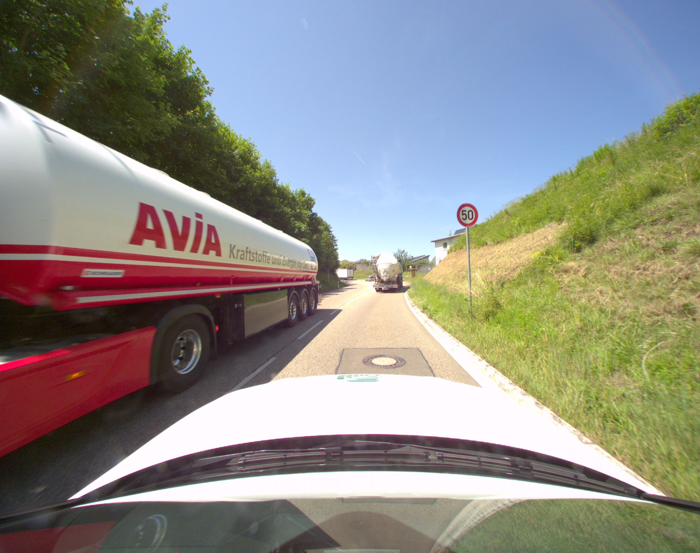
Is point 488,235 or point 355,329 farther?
point 488,235

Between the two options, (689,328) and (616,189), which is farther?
(616,189)

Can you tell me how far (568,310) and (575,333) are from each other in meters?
0.63

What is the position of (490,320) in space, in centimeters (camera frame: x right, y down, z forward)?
(287, 97, 556)

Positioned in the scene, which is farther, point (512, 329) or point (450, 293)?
point (450, 293)

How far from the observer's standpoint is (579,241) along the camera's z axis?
6.53 meters

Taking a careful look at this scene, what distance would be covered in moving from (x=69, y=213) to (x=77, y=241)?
0.96ft

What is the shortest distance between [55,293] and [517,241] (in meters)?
14.5

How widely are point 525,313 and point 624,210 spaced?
3.87m

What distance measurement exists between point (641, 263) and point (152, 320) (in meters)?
7.86

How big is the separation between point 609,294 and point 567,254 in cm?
290

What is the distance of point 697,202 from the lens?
15.1ft

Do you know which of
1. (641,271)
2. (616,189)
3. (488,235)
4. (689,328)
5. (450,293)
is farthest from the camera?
(488,235)

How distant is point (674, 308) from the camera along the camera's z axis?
3117mm

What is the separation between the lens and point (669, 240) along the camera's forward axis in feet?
13.9

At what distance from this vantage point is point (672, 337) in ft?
8.98

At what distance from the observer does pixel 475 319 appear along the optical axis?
20.1 feet

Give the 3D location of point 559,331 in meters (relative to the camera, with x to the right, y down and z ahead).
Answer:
(3.00, 0.82, 3.84)

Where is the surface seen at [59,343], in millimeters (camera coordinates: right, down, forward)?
(-2887, 662, 2557)

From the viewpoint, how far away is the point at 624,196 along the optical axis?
6365 millimetres

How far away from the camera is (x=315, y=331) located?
731 centimetres

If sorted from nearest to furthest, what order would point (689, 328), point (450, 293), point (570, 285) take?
point (689, 328) → point (570, 285) → point (450, 293)

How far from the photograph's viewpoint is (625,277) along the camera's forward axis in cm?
428
